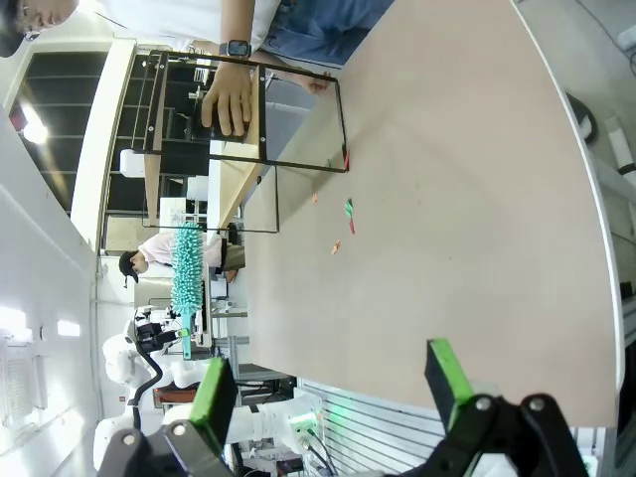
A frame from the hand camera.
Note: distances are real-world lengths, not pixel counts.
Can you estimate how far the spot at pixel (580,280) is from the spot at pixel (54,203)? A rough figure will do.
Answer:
Around 4541 mm.
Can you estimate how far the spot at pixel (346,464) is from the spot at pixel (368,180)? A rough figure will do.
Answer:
Around 773 mm.
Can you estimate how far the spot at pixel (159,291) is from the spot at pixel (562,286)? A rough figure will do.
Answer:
Around 5942 mm.
